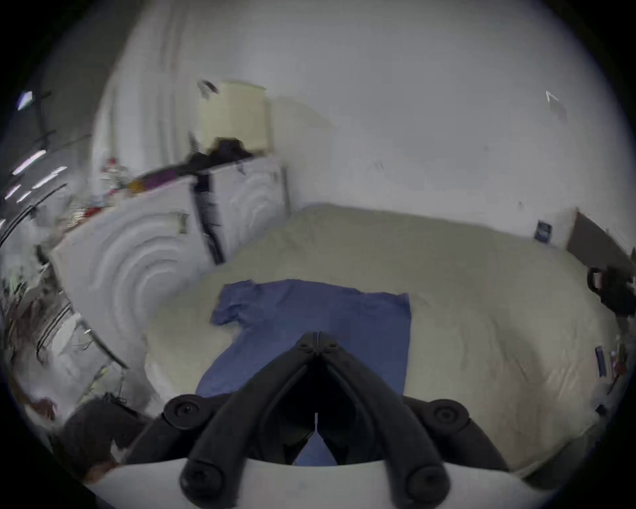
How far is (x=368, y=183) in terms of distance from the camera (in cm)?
108.2

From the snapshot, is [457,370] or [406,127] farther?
[406,127]

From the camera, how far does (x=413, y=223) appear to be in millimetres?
867

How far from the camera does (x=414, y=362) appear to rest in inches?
11.85

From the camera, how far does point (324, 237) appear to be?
76.3 cm

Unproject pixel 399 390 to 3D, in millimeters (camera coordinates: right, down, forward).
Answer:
(146, 242, 261)

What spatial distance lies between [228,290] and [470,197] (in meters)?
1.300

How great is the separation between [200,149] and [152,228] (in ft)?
2.253

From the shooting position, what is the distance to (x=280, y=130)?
3.583 ft

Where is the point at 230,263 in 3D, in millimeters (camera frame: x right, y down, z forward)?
(-321, 33, 645)

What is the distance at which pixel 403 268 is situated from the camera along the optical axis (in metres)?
0.552

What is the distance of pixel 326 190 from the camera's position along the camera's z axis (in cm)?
120.7

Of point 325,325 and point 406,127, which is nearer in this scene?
point 325,325

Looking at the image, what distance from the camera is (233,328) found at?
398mm

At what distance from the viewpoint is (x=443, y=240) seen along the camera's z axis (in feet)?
2.300

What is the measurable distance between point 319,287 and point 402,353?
0.273m

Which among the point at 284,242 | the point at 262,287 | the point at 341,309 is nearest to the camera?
the point at 341,309

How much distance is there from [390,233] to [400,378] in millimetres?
613

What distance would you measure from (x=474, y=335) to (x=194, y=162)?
112.2cm

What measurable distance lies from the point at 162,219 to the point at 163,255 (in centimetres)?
11.7

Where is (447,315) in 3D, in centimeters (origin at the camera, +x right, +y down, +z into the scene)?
(31.6, 14.9, 37.7)

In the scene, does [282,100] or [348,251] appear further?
[282,100]

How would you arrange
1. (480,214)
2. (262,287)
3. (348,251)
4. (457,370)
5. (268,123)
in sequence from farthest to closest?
(268,123) > (480,214) > (348,251) > (262,287) > (457,370)
